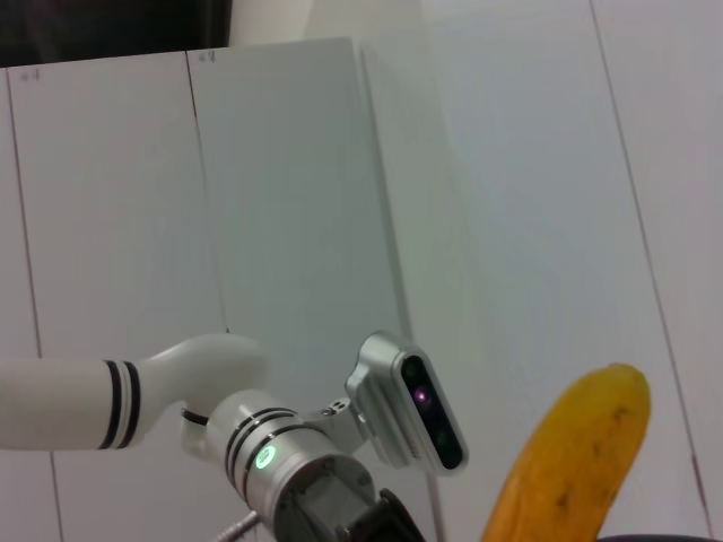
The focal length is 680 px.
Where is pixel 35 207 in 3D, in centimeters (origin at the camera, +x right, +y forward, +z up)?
(-68.3, 141.4, 13.8)

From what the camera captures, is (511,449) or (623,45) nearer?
(623,45)

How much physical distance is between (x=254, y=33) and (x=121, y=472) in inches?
68.17

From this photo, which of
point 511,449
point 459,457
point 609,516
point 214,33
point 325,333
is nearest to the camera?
point 459,457

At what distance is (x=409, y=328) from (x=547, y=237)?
25.30 inches

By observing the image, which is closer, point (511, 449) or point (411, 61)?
point (511, 449)

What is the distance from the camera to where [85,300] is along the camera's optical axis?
4.590ft

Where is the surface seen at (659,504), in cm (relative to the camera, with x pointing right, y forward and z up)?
(29.7, 70.7, -23.5)

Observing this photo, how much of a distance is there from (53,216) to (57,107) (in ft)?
0.76

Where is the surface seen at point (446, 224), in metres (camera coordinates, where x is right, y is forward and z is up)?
(0.132, 1.164, 0.086)

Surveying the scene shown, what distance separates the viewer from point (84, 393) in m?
0.41

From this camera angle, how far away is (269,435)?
380 mm

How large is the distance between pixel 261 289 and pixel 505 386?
62.2 cm

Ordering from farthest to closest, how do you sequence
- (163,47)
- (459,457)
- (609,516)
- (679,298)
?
(163,47)
(609,516)
(679,298)
(459,457)

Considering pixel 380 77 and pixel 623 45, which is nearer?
pixel 623 45

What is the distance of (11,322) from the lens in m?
1.38

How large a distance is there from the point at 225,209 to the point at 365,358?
3.609 feet

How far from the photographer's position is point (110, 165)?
1.44 metres

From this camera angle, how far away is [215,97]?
4.849ft

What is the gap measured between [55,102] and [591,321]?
3.952ft

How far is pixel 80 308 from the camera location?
139.6 centimetres

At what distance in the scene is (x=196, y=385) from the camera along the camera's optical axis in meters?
0.45

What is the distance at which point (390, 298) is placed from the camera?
1446 mm
